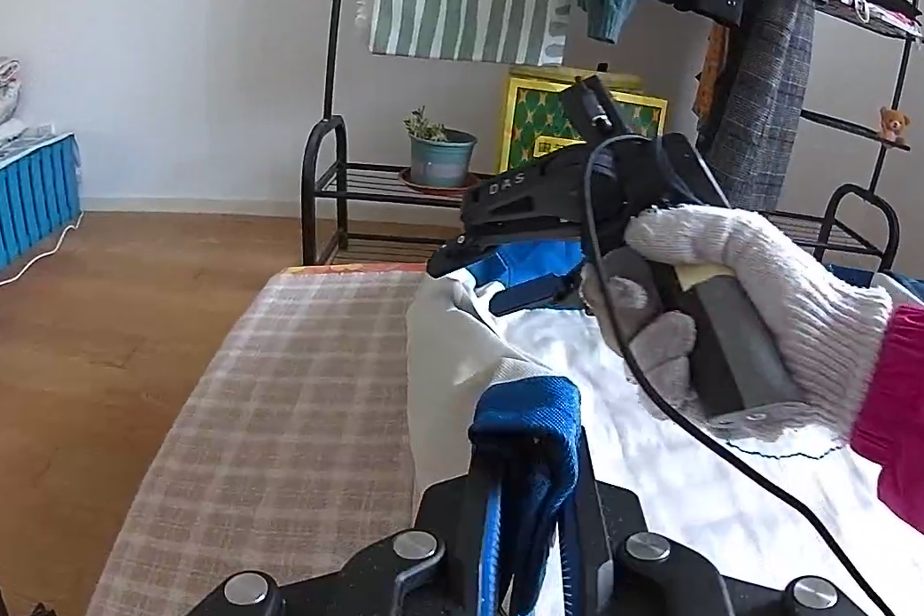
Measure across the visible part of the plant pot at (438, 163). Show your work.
Actual size: about 13.0 cm
Edge pixels: (411, 157), (471, 159)
Size in the image = sqrt((471 - 411)^2 + (159 - 157)^2) = 60 px
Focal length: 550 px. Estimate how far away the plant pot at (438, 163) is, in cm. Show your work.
Distance from the camera = focal length * actual size / size in the image = 550 * 13.0 / 60 = 119.2 cm
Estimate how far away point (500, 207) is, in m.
0.27
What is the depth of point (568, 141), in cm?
109.2
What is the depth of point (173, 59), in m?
1.27
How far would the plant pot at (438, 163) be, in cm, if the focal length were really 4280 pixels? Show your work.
Distance from the camera = focal length * actual size / size in the image = 4280 * 13.0 / 60 = 927.3 cm
